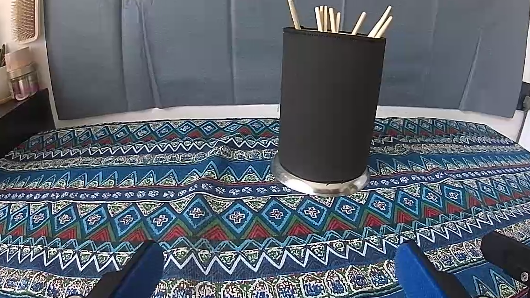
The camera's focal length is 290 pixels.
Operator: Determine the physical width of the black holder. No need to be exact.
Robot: 10 centimetres
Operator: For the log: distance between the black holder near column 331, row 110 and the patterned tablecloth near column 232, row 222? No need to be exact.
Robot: 14 centimetres
